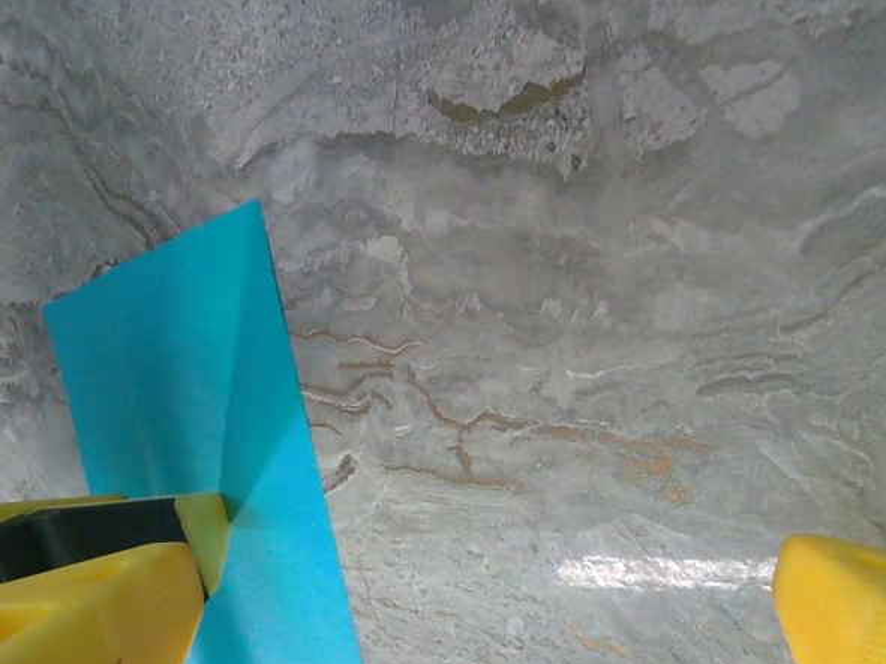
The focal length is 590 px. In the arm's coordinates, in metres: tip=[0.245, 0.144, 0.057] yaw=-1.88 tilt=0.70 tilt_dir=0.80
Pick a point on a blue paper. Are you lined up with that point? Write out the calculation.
Blue paper: at (174, 352)
Where the gripper would land, going straight down: (607, 483)
Gap right in the picture ≈ -0.181 m
Gap up in the picture ≈ 0.015 m
Picture right, in the arm's axes = (cos(yaw), sin(yaw)) = (cos(-1.88), sin(-1.88)) = (-0.304, -0.953)
Picture up, in the arm's axes = (-sin(yaw), cos(yaw)) = (0.953, -0.304)
Move = gap right * picture right + gap up * picture up = -0.181 * (-0.304, -0.953) + 0.015 * (0.953, -0.304) = (0.069, 0.168) m
New position = tip + move = (0.245, 0.144) + (0.069, 0.168) = (0.314, 0.312) m
Distance to move = sqrt(0.069^2 + 0.168^2) = 0.182 m
Lined up (within 0.02 m)? 0.182 >= 0.02, so no
